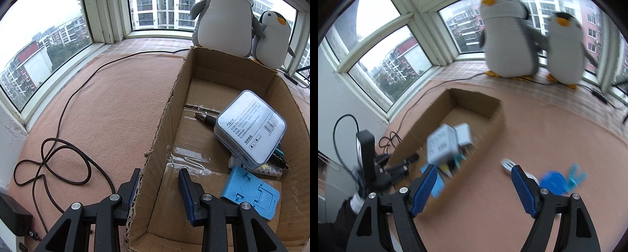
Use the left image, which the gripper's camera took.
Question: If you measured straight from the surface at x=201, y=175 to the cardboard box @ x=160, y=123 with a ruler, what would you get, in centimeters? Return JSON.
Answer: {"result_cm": 7.5}

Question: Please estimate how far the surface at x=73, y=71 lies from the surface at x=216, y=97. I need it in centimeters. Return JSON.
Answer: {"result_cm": 36.1}

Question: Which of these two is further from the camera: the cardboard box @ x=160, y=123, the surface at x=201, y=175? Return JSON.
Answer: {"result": "surface at x=201, y=175"}

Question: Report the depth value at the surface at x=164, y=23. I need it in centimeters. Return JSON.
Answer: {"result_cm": 38.8}

